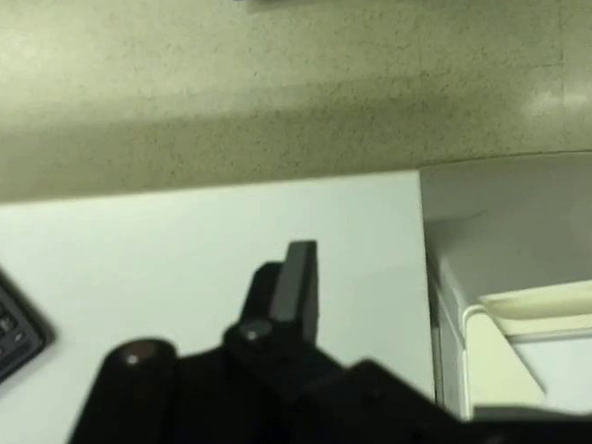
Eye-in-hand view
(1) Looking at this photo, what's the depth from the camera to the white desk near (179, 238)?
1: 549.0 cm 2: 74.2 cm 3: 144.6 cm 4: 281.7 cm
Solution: 2
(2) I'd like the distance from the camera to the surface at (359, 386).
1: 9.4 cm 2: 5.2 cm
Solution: 1
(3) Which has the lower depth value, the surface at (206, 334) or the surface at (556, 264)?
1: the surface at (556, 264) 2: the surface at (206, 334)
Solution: 1
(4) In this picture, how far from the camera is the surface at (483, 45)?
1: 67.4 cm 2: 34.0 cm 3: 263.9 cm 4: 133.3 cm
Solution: 4
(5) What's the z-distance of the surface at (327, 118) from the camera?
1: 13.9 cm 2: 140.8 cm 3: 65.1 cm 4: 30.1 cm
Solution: 2
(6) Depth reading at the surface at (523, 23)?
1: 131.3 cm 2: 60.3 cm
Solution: 1
